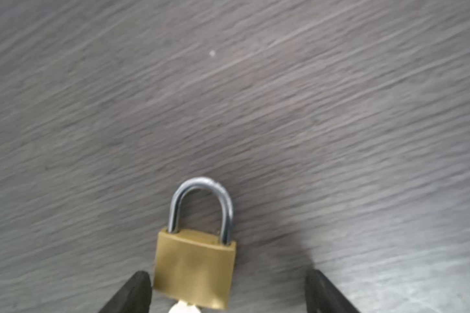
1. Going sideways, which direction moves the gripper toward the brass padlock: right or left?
left
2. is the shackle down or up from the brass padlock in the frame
up
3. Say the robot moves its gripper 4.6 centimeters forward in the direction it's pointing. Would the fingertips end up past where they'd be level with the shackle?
yes
